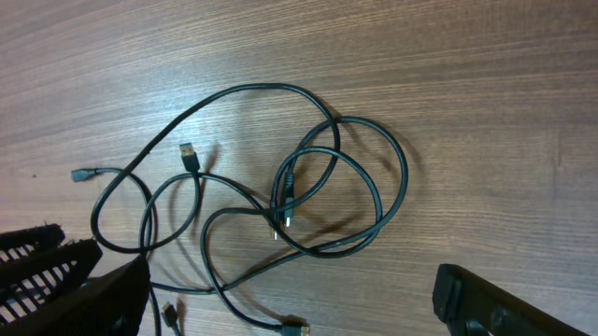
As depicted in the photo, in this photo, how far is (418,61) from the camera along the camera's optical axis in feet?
0.87

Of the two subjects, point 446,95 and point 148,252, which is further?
point 148,252

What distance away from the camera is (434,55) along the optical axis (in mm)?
261

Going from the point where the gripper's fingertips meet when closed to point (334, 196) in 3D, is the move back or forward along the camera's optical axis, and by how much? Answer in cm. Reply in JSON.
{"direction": "forward", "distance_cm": 19.9}

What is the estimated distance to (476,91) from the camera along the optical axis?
25.2cm

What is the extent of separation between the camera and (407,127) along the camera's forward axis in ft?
0.89

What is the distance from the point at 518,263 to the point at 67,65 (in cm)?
54.6

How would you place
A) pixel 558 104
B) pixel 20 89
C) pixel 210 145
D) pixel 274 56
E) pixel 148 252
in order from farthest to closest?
1. pixel 20 89
2. pixel 148 252
3. pixel 210 145
4. pixel 274 56
5. pixel 558 104

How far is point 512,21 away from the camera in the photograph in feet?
0.80

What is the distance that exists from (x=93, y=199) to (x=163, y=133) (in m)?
0.14

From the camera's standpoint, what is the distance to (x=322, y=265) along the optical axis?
0.30 metres

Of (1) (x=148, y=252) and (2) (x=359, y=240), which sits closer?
(2) (x=359, y=240)

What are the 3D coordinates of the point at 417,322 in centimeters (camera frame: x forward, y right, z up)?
(27.6, 11.1, -14.3)

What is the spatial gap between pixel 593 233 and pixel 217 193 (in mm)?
333

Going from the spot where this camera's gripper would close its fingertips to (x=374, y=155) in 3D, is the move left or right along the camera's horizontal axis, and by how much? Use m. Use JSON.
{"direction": "right", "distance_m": 0.073}

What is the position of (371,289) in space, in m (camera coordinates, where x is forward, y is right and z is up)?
(0.288, 0.072, -0.117)

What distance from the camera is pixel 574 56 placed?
23.2cm

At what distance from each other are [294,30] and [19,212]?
1.533 feet

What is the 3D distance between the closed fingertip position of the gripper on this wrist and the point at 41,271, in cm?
17.2

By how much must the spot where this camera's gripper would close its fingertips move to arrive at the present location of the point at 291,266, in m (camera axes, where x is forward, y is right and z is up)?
(0.216, -0.004, -0.067)

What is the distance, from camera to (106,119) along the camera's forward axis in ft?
1.23

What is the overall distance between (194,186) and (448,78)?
0.905 feet

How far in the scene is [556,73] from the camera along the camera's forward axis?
0.23m

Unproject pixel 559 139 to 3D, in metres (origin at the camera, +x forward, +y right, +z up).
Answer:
(0.237, 0.208, 0.022)

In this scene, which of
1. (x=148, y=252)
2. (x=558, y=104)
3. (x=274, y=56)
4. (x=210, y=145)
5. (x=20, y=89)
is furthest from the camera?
(x=20, y=89)

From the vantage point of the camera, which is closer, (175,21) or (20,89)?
(175,21)

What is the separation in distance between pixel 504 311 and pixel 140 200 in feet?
1.25
